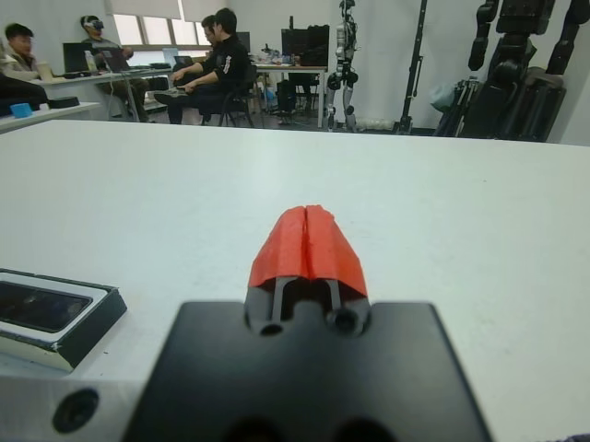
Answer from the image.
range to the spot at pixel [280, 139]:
62.4 centimetres
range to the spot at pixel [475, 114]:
158.8 centimetres
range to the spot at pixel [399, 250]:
25.8 centimetres
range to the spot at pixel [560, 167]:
45.0 centimetres
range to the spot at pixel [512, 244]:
26.6 centimetres
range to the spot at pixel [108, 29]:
303.1 centimetres
